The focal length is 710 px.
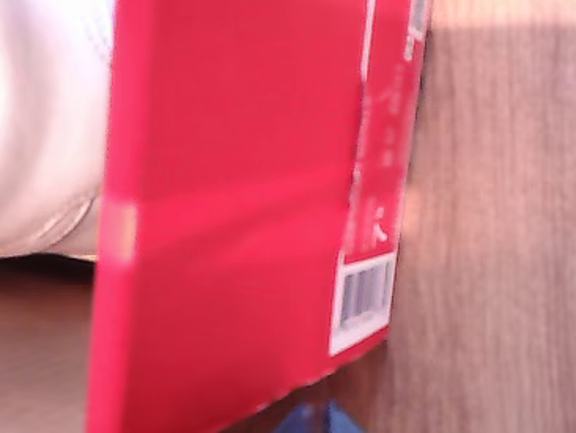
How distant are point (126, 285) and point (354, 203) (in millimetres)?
71

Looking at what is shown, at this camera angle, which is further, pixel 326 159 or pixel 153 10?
pixel 326 159

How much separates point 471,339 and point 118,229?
11.9 cm

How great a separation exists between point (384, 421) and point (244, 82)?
12.0 cm

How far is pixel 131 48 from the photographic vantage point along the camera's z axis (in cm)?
8.8

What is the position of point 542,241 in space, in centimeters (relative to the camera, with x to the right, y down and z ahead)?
(6.2, 0.6, 17.4)

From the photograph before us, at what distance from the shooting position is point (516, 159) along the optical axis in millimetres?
177

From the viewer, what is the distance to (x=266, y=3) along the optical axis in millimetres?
109

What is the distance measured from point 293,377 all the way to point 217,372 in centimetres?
2.9

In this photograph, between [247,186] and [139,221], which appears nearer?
[139,221]

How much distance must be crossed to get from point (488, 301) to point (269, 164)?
0.291 ft

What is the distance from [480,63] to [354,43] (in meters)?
0.06

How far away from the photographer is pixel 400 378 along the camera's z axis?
191 mm

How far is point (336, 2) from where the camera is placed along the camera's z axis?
0.13 metres

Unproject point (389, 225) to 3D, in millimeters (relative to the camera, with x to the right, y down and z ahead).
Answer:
(25, 2, 173)

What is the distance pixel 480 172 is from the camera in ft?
0.59

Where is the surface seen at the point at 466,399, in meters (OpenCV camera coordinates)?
(0.047, 0.048, 0.182)

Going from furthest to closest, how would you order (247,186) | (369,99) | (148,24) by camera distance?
(369,99), (247,186), (148,24)

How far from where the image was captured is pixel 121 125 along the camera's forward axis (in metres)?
0.09

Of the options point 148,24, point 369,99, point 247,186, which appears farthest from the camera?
point 369,99

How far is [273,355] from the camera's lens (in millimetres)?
128

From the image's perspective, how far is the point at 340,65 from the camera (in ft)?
0.44

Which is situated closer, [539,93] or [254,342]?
[254,342]
